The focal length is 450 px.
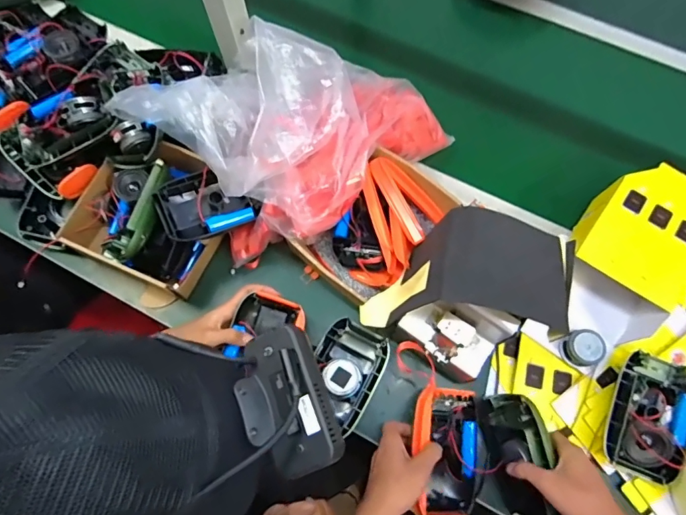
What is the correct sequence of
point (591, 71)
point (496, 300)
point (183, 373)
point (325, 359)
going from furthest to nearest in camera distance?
point (591, 71) → point (325, 359) → point (496, 300) → point (183, 373)

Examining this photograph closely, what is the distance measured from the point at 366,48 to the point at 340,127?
0.961 feet

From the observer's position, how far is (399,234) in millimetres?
648

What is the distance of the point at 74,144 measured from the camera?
65.9cm

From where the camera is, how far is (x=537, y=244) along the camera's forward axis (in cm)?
56.6

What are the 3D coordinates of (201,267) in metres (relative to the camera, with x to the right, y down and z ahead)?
(-0.215, 0.016, 0.676)

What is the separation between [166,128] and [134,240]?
20.1 cm

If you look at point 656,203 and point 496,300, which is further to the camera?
point 656,203

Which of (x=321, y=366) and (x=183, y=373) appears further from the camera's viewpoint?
(x=321, y=366)

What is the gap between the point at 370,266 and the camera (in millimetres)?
663

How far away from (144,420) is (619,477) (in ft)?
2.09

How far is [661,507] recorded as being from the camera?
1.889 feet

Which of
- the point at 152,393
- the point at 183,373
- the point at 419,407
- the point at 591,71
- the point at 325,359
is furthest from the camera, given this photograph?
the point at 591,71

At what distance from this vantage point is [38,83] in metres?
0.74

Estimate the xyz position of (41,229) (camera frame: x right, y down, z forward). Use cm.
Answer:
(-47.1, -4.3, 70.0)

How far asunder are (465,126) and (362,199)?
0.855 ft

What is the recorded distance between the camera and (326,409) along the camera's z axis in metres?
0.31

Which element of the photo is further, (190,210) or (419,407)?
(190,210)

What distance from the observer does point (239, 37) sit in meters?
0.66

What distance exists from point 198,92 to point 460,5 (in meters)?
0.69

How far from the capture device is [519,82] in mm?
1030

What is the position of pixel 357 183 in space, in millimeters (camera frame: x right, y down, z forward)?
(21, -106, 653)

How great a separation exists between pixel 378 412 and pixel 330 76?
18.70 inches
